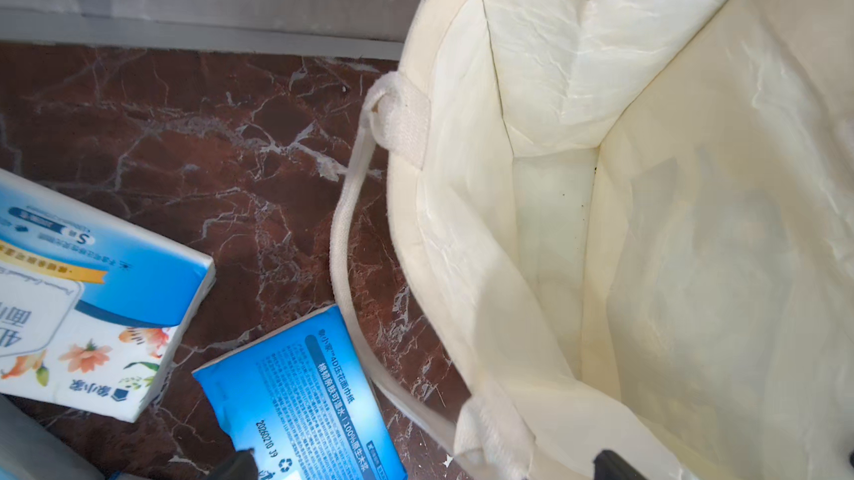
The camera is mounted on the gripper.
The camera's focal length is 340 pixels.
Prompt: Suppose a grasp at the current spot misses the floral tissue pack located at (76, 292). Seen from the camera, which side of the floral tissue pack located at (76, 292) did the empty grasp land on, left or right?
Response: Right

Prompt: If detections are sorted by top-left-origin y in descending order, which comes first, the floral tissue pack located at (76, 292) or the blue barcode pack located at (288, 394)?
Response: The blue barcode pack

